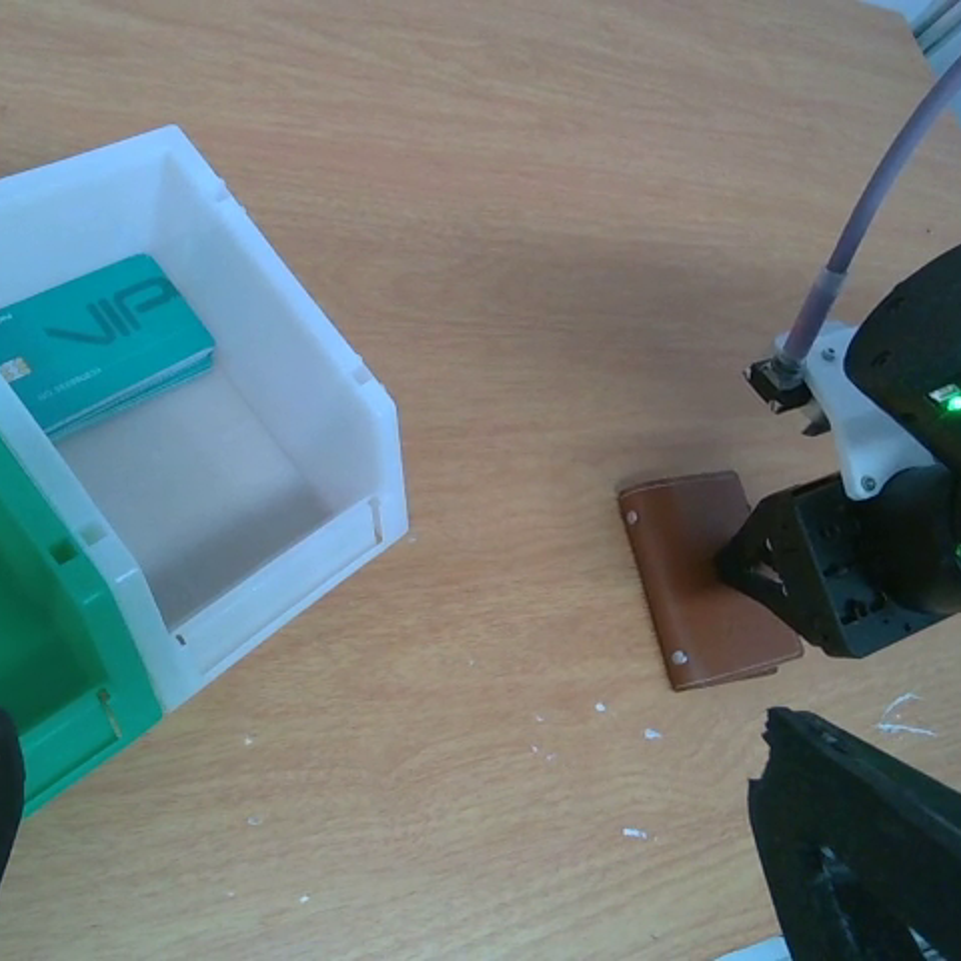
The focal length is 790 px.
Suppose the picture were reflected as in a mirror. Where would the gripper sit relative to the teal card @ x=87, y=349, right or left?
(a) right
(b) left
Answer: (b) left
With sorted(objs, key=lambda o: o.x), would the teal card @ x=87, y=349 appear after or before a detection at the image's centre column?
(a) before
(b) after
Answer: (a) before
